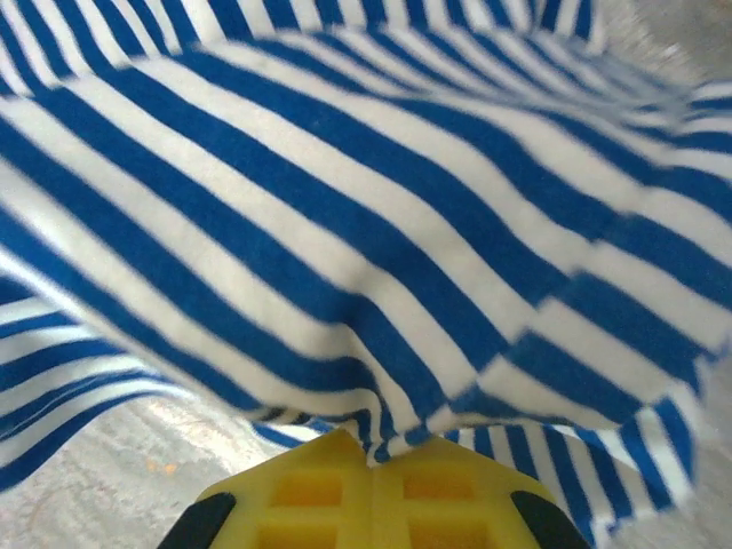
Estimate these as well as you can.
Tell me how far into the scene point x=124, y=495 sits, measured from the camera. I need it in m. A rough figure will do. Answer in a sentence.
Point x=124, y=495 lies at roughly 0.15 m from the camera.

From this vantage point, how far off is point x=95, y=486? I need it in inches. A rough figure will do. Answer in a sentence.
From the lens, point x=95, y=486 is about 6 in away.

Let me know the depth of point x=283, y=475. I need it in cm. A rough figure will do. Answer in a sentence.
Point x=283, y=475 appears at a camera distance of 7 cm.

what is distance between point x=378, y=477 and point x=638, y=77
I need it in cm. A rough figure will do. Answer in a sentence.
As the crow flies, point x=378, y=477 to point x=638, y=77 is 13 cm.

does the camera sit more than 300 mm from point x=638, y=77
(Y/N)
N

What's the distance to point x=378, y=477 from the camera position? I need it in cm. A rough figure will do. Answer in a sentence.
The depth of point x=378, y=477 is 7 cm.

